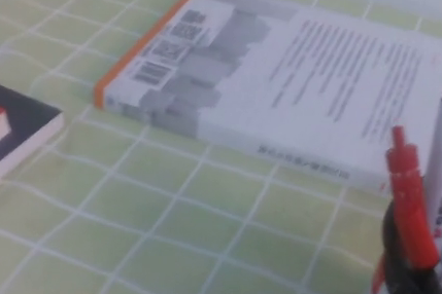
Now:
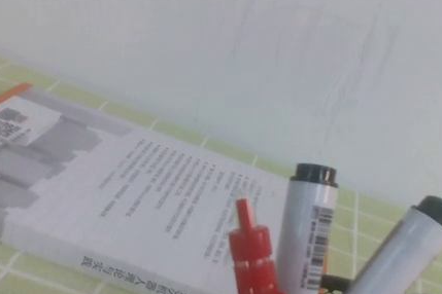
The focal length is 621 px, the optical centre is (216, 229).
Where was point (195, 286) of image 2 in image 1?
[352, 165]
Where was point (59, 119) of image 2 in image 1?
[232, 13]
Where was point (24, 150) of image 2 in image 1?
[206, 51]
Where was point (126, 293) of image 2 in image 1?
[295, 173]
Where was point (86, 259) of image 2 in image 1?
[261, 148]
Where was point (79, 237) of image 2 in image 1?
[255, 129]
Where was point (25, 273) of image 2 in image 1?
[216, 162]
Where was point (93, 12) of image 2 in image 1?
out of view
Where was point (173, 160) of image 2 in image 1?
[336, 40]
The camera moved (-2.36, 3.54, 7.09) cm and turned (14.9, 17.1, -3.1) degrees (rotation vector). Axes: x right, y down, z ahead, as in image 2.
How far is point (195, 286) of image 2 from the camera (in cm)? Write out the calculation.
Match in image 1: (352, 165)
Lens distortion: small
Corrected for the turn = (352, 165) rotated by (-14.9, -17.1, 3.1) degrees = (163, 331)
Parallax in y = 331 − 286 = 45 px
Pixels from centre = 331 − 229 = 102 px
Depth = (focal length × move down − pixels from centre × move ahead) ÷ parallax = (621 × 3.54 − 102 × 7.09) ÷ 45 = (2198.34 − 723.18) ÷ 45 = 1475.16 ÷ 45 = 32.8 cm
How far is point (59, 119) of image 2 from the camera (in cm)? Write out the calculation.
Match in image 1: (232, 13)
Lens distortion: small
Corrected for the turn = (232, 13) rotated by (-14.9, -17.1, 3.1) degrees = (53, 175)
Parallax in y = 175 − 119 = 56 px
Pixels from centre = 175 − 229 = -54 px
Depth = (focal length × move down − pixels from centre × move ahead) ÷ parallax = (621 × 3.54 − (-54) × 7.09) ÷ 56 = (2198.34 − (-382.86)) ÷ 56 = 2581.2 ÷ 56 = 46.1 cm
